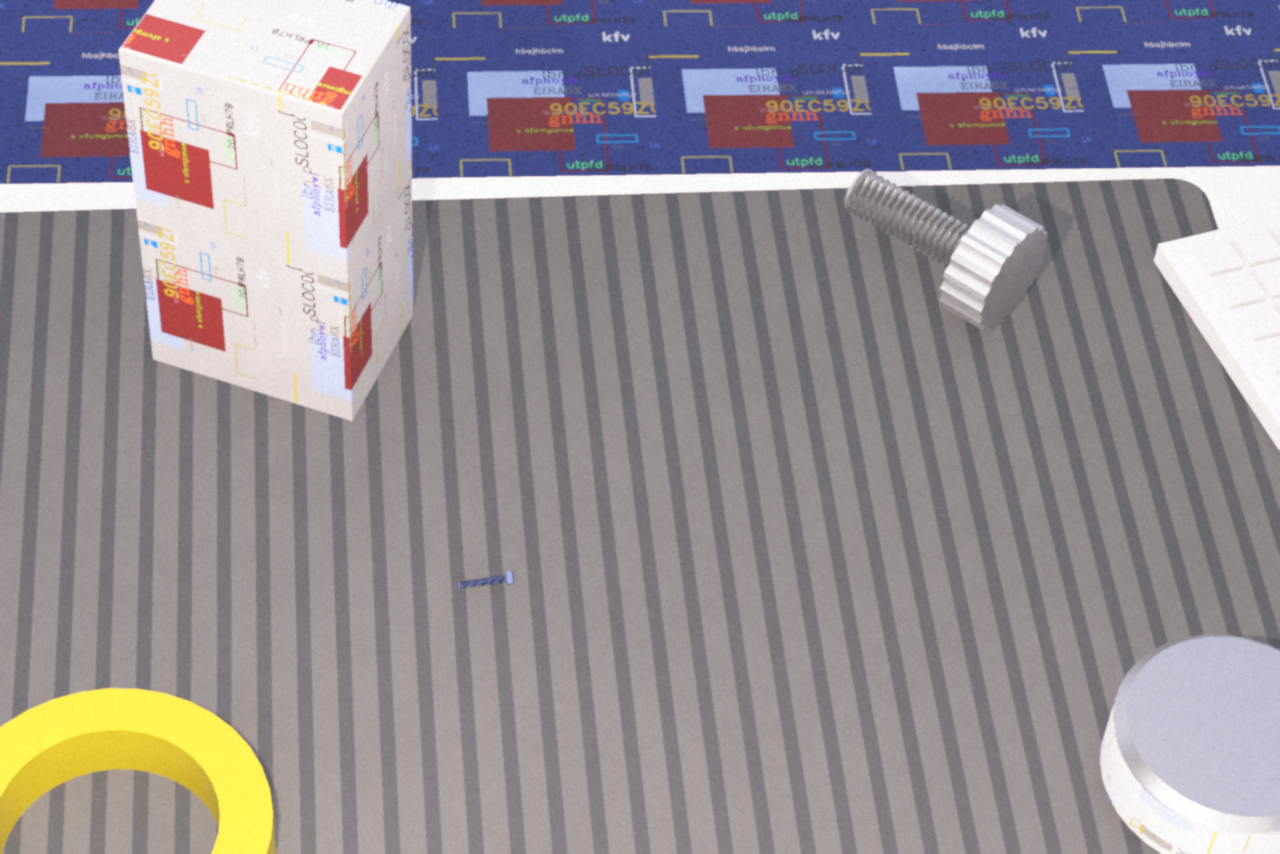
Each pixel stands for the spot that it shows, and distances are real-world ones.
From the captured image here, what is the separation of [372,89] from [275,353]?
0.132 meters

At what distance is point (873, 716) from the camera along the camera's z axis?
1.040m

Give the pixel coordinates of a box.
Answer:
(274, 190)

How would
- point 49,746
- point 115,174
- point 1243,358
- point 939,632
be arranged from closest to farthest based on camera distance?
point 49,746 < point 939,632 < point 1243,358 < point 115,174

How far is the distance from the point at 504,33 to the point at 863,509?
135.8 centimetres

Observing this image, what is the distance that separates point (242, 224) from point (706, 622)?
0.226 m

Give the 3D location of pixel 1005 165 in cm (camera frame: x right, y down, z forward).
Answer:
(29.7, -21.2, 232.5)

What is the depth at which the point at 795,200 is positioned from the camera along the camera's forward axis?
121.4 centimetres

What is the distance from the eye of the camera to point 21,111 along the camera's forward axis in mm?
2305

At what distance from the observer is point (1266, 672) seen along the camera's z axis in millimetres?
1019

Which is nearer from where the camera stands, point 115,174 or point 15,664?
point 15,664

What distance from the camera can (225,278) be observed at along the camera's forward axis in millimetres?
1083

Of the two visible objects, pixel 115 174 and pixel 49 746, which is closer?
pixel 49 746

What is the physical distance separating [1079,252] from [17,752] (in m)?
0.492

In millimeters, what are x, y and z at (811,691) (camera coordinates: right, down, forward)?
(63, 97, 1046)

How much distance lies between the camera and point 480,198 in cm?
120.5

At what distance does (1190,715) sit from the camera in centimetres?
100.5

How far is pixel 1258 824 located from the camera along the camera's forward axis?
97.8 cm
